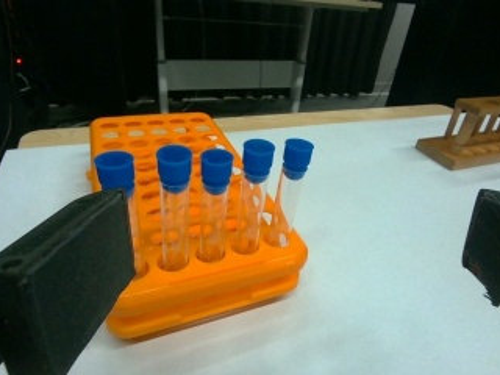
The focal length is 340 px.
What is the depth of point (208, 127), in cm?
36.5
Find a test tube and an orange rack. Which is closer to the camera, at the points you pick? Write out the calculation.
Test tube: at (174, 153), depth ~ 15.7 cm
Orange rack: at (167, 300), depth ~ 18.6 cm
Comparison: 15.7 < 18.6
Closer to the camera: test tube
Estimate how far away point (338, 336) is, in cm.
22.2
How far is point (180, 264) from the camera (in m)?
0.193
